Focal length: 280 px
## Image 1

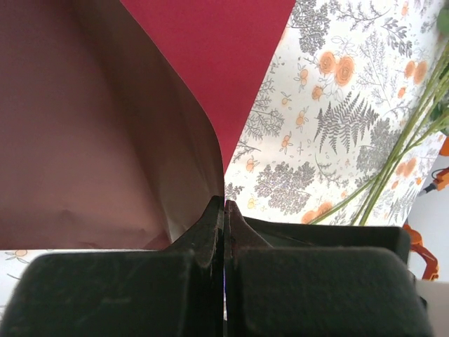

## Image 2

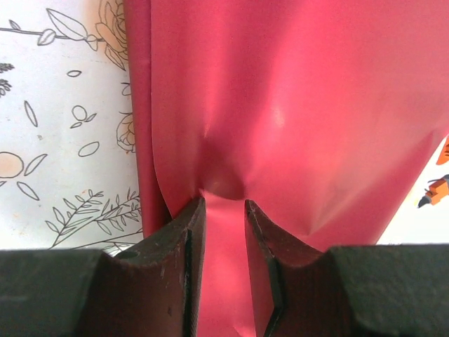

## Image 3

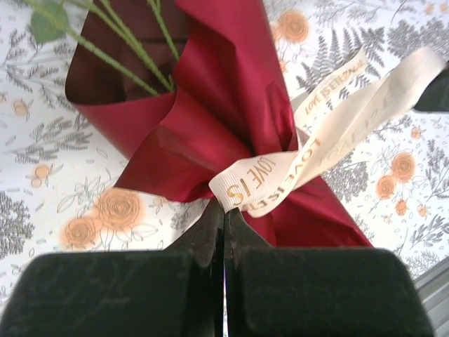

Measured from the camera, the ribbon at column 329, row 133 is 16 centimetres away.
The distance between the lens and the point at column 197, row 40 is 25 centimetres.
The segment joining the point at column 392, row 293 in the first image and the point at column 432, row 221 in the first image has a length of 90 centimetres.
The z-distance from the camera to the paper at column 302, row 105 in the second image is 16 centimetres.
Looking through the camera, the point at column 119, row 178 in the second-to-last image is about 12 centimetres away.
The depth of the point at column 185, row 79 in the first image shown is 27 centimetres.
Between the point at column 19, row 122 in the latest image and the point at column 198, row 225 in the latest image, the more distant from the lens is the point at column 19, row 122 in the latest image.
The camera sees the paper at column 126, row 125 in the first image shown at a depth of 25 centimetres.
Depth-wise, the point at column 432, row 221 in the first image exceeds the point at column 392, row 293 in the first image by 70 centimetres.
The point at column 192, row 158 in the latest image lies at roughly 19 centimetres from the camera.
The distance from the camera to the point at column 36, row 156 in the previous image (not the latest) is 9 centimetres.
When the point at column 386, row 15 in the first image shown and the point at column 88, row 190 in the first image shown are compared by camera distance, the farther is the point at column 386, row 15 in the first image shown.
